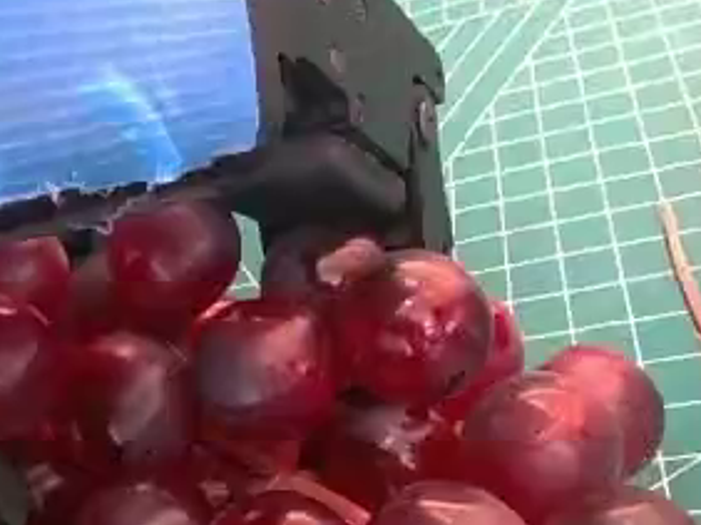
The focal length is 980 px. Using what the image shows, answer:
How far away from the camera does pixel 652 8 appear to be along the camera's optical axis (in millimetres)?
224

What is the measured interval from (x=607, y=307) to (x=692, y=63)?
2.76 inches

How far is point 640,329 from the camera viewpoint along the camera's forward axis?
0.15 m

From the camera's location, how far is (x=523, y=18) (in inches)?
9.43

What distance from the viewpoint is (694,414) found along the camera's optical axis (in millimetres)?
137

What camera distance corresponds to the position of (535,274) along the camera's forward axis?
0.17 meters

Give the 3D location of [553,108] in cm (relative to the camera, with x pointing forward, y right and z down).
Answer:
(20.7, 4.1, -3.1)

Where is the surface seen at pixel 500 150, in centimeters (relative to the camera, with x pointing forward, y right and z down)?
(20.1, 2.9, -2.2)

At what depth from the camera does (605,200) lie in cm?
17.9

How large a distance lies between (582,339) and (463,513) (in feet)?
0.26

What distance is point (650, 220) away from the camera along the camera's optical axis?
17.1 centimetres

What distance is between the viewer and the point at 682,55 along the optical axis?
0.21 m

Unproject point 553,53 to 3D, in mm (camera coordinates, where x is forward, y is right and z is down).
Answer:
(223, 44, -45)

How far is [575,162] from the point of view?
190 mm
